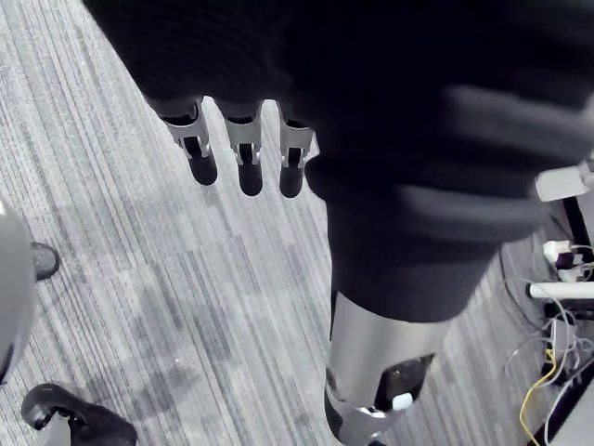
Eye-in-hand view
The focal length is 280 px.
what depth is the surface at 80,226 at It's about 503 mm away.
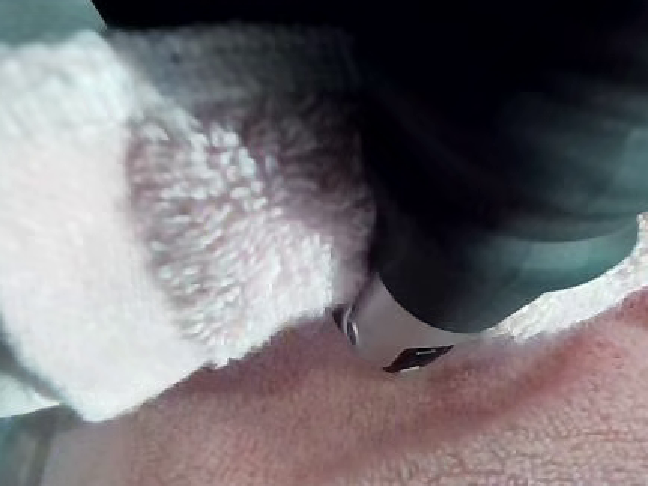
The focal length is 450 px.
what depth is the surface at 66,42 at It's about 79 mm away.
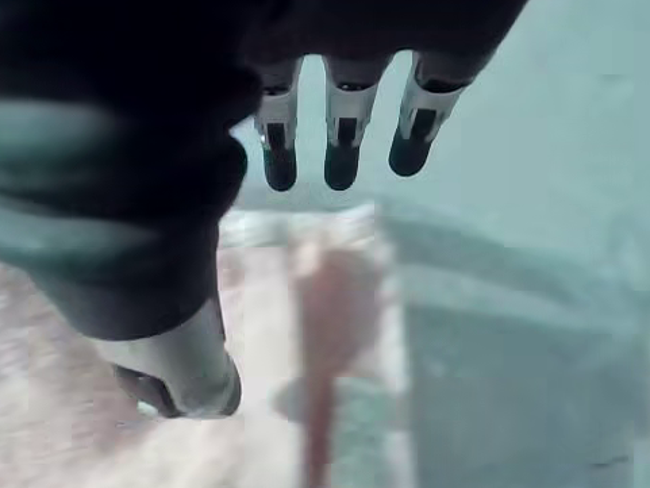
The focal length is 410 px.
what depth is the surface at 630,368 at It's about 291 mm away.
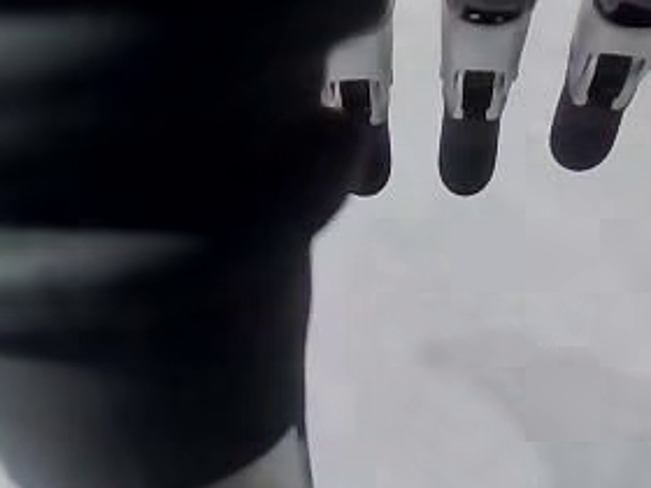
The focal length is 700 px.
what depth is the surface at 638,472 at It's about 317 mm away.
